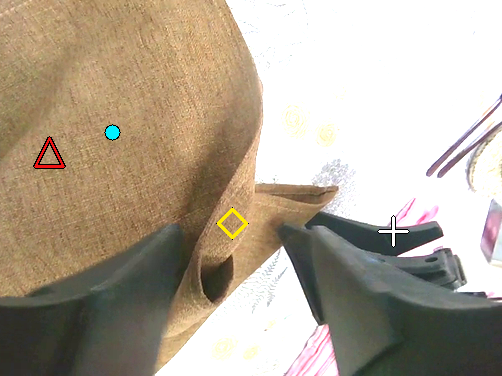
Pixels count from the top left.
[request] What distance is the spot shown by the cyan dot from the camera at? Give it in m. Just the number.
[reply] 0.160
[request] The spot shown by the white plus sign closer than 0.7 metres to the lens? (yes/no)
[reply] Yes
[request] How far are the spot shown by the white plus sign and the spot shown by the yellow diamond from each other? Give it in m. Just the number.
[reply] 0.177
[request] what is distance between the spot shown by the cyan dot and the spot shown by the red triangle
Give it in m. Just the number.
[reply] 0.031
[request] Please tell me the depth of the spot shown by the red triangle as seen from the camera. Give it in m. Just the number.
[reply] 0.154
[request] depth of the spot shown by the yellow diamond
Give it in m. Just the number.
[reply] 0.164
